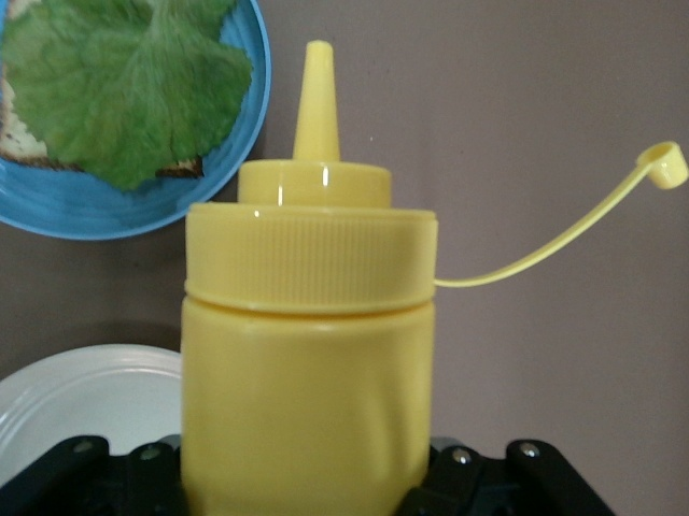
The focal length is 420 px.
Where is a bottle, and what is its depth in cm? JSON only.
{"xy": [307, 311], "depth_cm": 7.8}
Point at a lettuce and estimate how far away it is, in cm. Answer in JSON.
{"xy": [130, 88], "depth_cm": 22.3}
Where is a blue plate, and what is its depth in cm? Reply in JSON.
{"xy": [62, 204], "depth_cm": 24.0}
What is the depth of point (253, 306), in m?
0.078
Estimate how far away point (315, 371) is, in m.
0.080
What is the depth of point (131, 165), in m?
0.223
